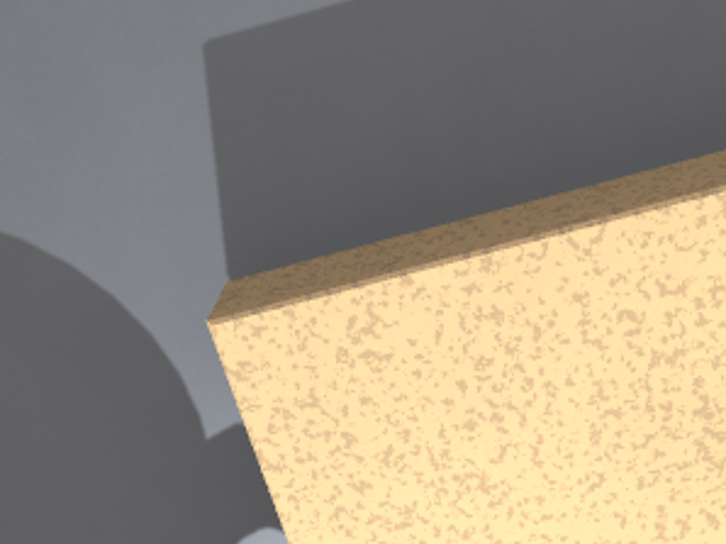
the box near (x=578, y=433) range from camera = 18 cm.
the spot at (x=164, y=540) depth estimate = 22 cm.
the box near (x=578, y=433) distance from the spot at (x=164, y=540) = 9 cm.
range the spot at (x=659, y=289) to the spot at (x=488, y=274) = 3 cm.
the spot at (x=532, y=115) depth (from camera) = 19 cm.
range to the spot at (x=444, y=176) = 19 cm.
the spot at (x=659, y=289) distance to camera = 17 cm.
